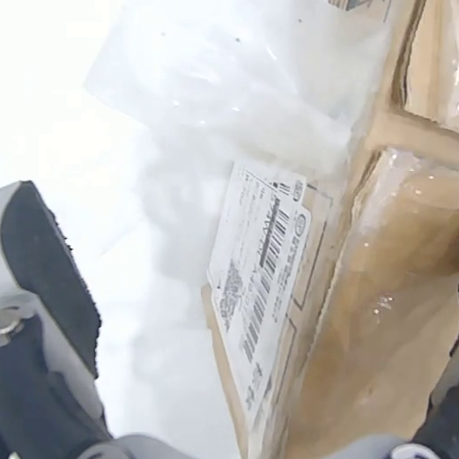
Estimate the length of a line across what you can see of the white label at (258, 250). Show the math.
Real size ≈ 8.9 cm
Endpoints: (231, 369), (277, 168)
Size in the image = √((277 − 231)² + (369 − 168)²) = 206 px
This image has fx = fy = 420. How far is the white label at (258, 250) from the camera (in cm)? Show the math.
Distance = focal length × real size ÷ size in the image = 420 × 8.9 ÷ 206 = 18.1 cm
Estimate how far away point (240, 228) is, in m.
0.21
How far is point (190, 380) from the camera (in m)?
0.28
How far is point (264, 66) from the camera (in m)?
0.24
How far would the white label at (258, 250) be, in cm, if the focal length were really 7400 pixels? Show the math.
Distance = focal length × real size ÷ size in the image = 7400 × 8.9 ÷ 206 = 319.7 cm
